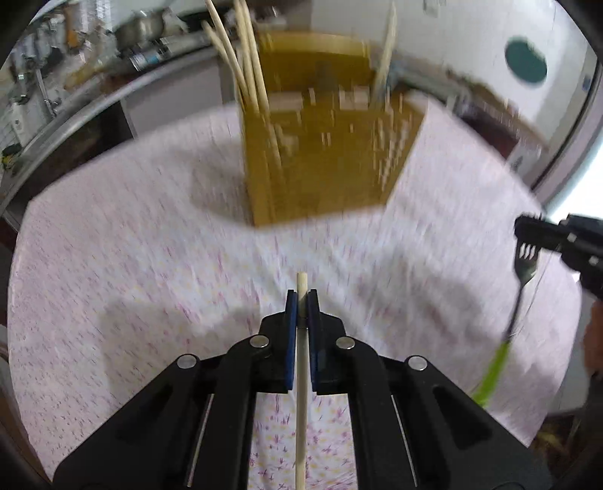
### depth from camera for the single pale chopstick at pixel (x=302, y=396)
A: 6 centimetres B: 10 centimetres C: 18 centimetres D: 32 centimetres
B

### Say the depth of the flowered tablecloth at pixel (x=151, y=264).
A: 55 centimetres B: 32 centimetres C: 93 centimetres D: 19 centimetres
D

### what is the distance from camera to point (x=174, y=115) minus the distance to point (x=264, y=210)
A: 62 centimetres B: 33 centimetres
A

### For this photo, is point (x=339, y=118) or point (x=109, y=251) closer to the camera?
A: point (x=109, y=251) B: point (x=339, y=118)
B

### Estimate the distance between the camera and point (x=278, y=50).
A: 6 centimetres B: 9 centimetres C: 15 centimetres
C

### Between point (x=274, y=250) and point (x=120, y=122), what's closest to the camera?
A: point (x=120, y=122) B: point (x=274, y=250)
B

### Say how far point (x=120, y=122) is from the single pale chopstick at pixel (x=302, y=396).
A: 54 centimetres B: 349 centimetres C: 101 centimetres D: 188 centimetres
C

